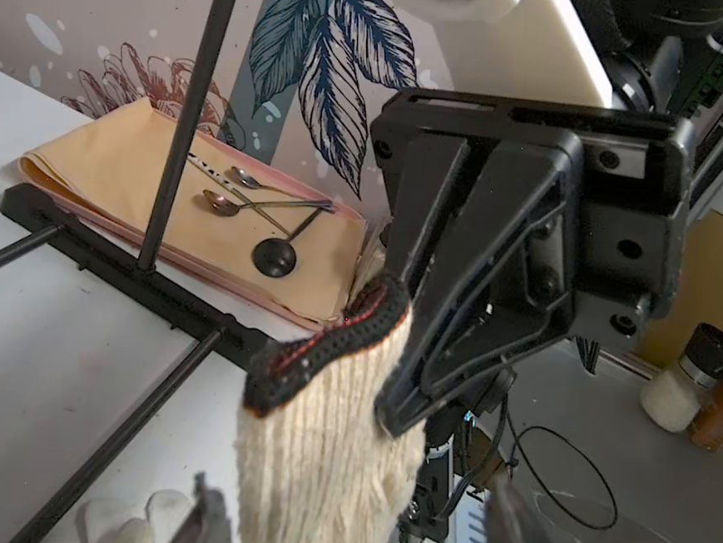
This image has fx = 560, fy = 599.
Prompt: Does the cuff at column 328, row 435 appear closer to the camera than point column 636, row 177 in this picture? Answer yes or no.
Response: Yes.

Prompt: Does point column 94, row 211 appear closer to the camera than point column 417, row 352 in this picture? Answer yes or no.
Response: No.

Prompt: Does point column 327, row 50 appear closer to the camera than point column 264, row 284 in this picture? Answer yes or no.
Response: No.

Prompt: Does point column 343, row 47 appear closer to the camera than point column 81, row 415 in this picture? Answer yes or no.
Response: No.

